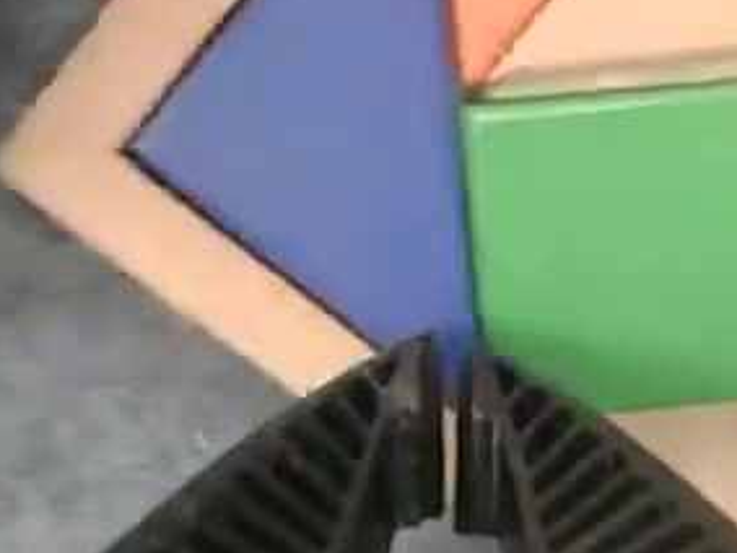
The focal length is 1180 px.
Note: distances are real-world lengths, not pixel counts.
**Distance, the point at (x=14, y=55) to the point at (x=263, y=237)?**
3.3cm.

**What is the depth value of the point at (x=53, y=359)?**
13.6cm.

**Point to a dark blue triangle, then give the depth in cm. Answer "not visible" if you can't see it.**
(x=320, y=123), 12.4cm

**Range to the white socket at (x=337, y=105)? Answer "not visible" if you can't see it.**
not visible

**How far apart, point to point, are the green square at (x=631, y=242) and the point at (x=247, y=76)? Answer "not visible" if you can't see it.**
4.4cm.

